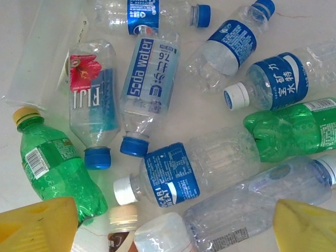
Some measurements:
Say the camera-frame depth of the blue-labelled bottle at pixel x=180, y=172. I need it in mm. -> Somewhere near 258 millimetres.
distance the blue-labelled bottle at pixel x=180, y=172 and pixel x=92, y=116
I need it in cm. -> Approximately 12.0 centimetres.
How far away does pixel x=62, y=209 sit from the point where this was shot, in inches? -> Depth: 3.3 inches.
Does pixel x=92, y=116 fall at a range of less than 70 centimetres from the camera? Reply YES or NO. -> YES
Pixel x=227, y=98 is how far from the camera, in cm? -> Close to 30.4 centimetres.
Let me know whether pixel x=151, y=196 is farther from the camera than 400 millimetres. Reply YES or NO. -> NO
